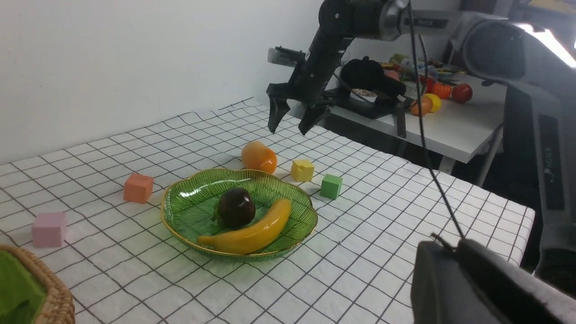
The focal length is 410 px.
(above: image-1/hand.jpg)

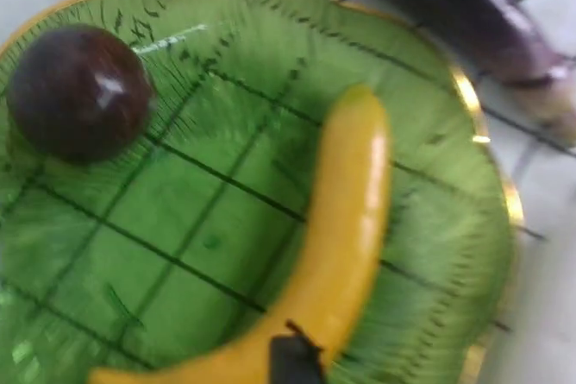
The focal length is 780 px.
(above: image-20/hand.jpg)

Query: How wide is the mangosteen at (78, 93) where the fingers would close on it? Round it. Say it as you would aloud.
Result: Six centimetres.
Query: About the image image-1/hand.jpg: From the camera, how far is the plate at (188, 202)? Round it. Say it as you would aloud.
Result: Seventy-one centimetres.
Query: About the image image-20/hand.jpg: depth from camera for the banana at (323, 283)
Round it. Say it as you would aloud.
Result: Thirty centimetres.
